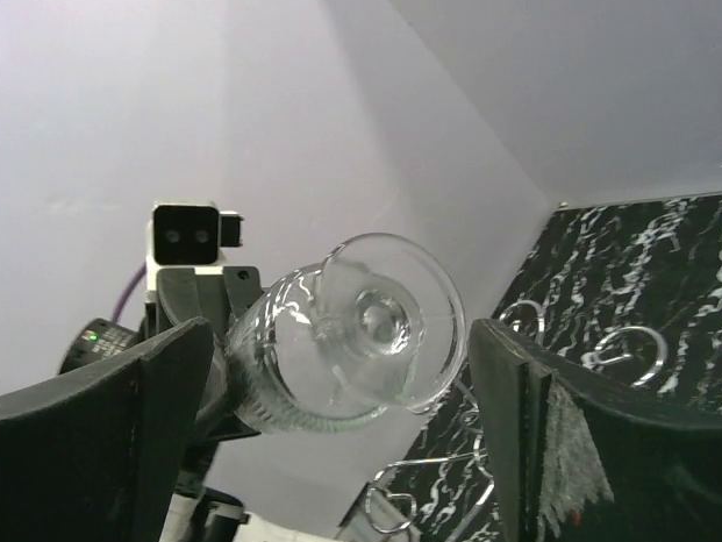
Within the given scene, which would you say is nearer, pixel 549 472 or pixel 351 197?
pixel 549 472

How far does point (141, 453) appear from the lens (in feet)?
0.33

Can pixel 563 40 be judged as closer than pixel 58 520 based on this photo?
No

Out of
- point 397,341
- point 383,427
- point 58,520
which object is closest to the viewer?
point 58,520

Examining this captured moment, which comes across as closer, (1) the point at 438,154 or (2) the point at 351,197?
(2) the point at 351,197

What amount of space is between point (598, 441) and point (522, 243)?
100.2 centimetres

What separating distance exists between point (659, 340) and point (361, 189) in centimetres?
53.6

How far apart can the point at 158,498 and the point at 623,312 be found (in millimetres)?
775

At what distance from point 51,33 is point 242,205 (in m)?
0.34

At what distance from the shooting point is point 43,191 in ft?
2.07

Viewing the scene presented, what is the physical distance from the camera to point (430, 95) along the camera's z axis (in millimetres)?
906

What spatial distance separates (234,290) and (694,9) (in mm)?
702

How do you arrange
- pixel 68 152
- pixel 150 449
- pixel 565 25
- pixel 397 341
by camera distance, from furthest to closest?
1. pixel 565 25
2. pixel 68 152
3. pixel 397 341
4. pixel 150 449

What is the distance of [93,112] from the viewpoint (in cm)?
65.3

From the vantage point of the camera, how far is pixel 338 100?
820mm

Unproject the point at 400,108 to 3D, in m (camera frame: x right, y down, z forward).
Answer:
(0.076, -0.310, 0.876)

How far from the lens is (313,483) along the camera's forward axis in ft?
2.74

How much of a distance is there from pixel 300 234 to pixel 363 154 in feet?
0.63

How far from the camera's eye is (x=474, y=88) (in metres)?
0.92

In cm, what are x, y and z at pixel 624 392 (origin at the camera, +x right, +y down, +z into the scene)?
(5.0, 2.3, 8.6)

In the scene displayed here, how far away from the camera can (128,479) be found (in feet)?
0.31

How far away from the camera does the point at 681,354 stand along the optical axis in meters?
0.61

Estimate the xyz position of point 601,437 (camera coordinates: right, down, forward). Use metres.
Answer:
(0.039, 0.027, 0.073)
